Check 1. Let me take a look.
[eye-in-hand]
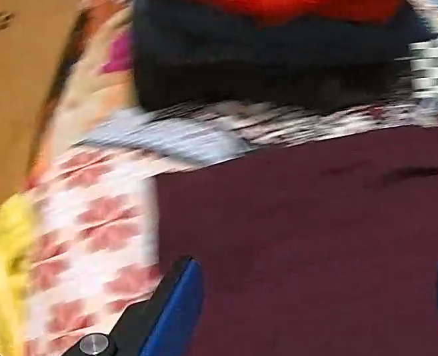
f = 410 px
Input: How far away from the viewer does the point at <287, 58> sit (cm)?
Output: It's roughly 29.9 cm from the lens.
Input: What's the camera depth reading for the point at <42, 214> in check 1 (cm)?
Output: It's 27.4 cm away.
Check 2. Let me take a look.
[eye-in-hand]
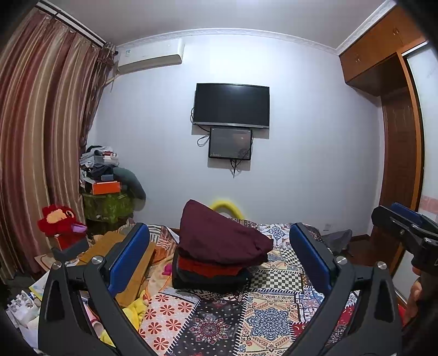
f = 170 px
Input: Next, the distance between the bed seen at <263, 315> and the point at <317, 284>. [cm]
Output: Roughly 39.7 cm.
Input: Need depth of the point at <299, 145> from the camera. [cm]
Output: Estimated at 154.2 cm.
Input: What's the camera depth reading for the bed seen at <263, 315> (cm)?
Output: It's 32.1 cm away.
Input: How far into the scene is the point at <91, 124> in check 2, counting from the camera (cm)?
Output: Approximately 153.5 cm.
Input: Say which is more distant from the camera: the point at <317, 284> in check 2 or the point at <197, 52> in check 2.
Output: The point at <197, 52> in check 2.
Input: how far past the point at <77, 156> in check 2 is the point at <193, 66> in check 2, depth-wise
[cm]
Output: 29.2 cm.
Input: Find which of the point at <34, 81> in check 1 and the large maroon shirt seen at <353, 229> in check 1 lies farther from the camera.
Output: It's the point at <34, 81> in check 1.
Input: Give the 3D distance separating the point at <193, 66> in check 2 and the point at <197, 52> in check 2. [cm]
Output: My estimate is 21.9 cm.
